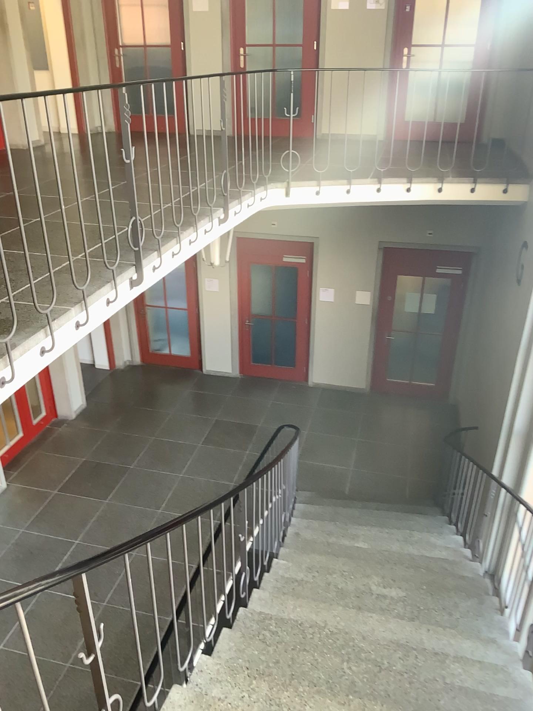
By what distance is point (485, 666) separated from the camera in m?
3.16

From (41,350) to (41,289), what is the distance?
0.95 feet

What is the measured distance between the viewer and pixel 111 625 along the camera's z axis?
2.01 metres

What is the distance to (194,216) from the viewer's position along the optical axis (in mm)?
3980

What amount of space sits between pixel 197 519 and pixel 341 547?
8.64ft

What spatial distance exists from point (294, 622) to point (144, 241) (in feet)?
7.85

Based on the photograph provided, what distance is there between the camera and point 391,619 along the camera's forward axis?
3607 mm

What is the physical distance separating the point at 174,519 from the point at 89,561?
2.21 ft

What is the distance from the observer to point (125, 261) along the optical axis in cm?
331

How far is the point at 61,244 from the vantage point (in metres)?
2.56

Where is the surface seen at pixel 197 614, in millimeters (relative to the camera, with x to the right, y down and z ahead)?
(-338, 1248, 2838)

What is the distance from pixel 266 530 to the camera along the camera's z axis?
4.60 metres

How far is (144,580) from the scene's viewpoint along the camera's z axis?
7.09 ft

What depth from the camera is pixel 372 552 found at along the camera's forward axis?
4.89 meters

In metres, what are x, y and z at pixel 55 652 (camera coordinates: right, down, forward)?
(-0.63, 0.88, 1.75)

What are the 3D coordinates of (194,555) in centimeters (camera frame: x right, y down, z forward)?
(-33, 91, 267)
